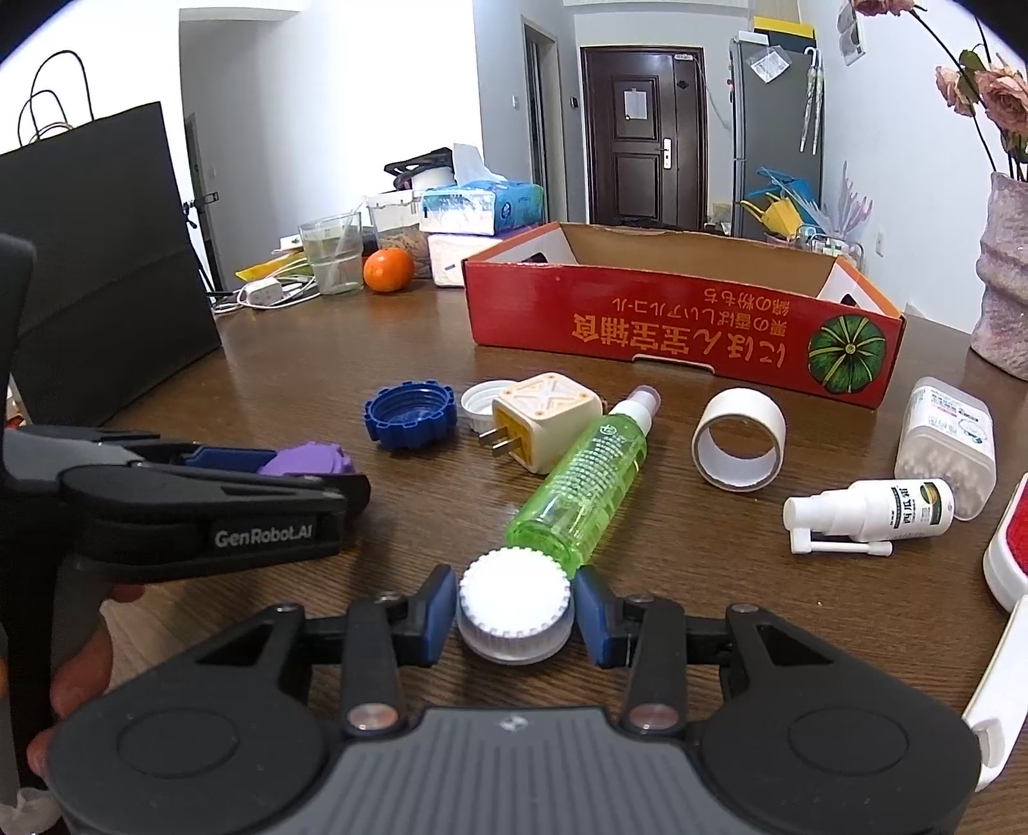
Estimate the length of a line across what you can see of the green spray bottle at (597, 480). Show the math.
Real span ≈ 3.1 cm
Opposite edges: (564, 454), (621, 500)
Span in the image = √((621 - 564)² + (500 - 454)²) = 73 px
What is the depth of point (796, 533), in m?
0.17
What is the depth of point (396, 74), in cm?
212.4
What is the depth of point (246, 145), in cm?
271.6
